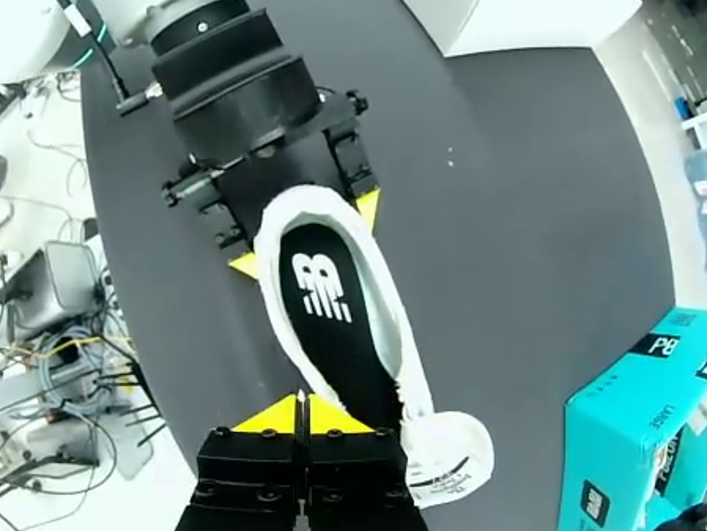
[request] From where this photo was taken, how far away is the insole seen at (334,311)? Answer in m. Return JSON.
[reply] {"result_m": 0.244}
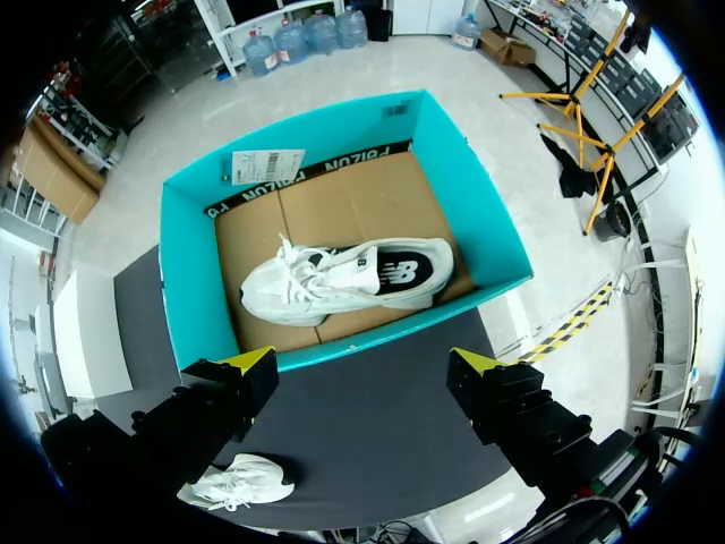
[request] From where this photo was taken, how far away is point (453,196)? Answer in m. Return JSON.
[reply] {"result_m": 0.322}
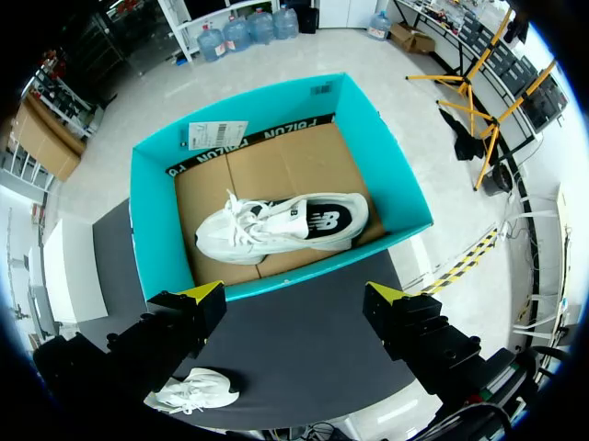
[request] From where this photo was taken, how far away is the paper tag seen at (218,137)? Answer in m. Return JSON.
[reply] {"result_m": 0.330}
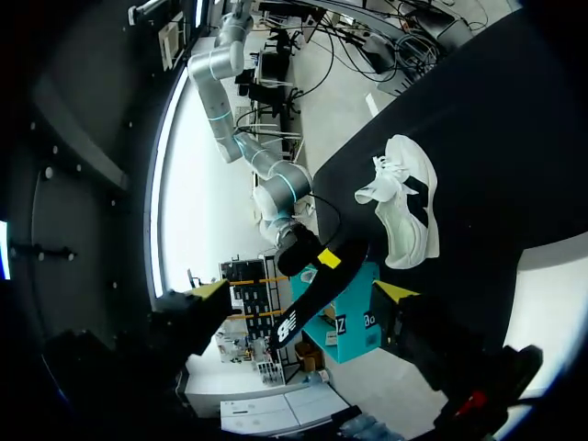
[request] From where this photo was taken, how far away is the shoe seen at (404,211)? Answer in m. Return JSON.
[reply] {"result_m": 0.315}
